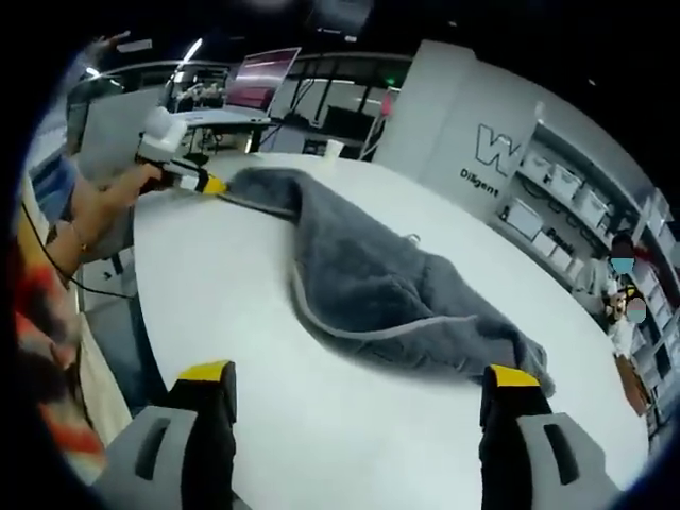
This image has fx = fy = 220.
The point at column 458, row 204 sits 8.1 feet from the camera.
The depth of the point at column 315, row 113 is 11.8 feet.
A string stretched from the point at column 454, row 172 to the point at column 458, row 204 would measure 1.3 feet.
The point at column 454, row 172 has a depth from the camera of 7.7 feet.
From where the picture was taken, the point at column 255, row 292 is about 0.7 feet away.
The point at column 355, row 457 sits 0.4 feet from the camera.
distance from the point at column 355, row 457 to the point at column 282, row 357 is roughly 0.3 feet
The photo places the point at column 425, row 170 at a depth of 8.3 feet.
